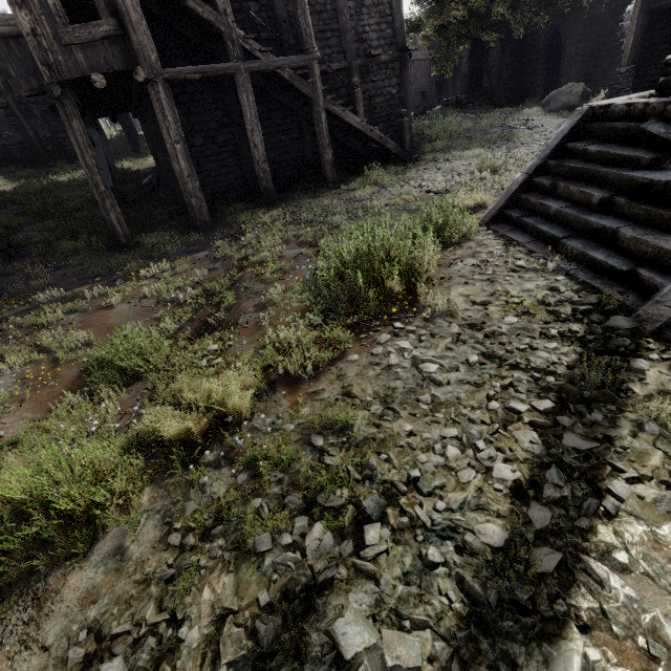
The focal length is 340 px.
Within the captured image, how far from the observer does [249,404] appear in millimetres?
3131

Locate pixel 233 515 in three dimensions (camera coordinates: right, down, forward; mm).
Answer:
(-704, 1238, 2311)

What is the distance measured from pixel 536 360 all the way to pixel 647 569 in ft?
5.63

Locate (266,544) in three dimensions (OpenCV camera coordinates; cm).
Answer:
(-43, 132, 212)

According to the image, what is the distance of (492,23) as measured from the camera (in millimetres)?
19562

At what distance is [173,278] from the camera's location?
26.2 feet

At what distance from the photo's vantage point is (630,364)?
9.41 ft

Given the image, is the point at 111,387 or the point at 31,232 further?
the point at 31,232

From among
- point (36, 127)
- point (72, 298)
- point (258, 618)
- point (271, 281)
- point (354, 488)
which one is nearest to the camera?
point (258, 618)

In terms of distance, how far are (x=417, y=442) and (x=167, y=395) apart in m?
2.79

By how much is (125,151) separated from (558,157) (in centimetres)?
2357

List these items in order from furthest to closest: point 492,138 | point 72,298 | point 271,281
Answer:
point 492,138 > point 72,298 > point 271,281

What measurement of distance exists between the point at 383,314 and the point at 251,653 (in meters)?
3.31

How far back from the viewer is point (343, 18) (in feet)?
39.6

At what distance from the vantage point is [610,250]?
4.13 metres

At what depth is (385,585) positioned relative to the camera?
1.82m

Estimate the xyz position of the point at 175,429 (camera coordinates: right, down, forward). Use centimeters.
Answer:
(-141, 83, 296)

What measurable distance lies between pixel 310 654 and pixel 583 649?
1.27 metres

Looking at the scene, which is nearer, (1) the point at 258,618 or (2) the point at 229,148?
(1) the point at 258,618

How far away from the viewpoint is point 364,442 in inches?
105

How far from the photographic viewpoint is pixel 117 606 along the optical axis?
2.00 m

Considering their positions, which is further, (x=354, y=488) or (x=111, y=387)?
(x=111, y=387)

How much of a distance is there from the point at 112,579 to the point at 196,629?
0.72 meters
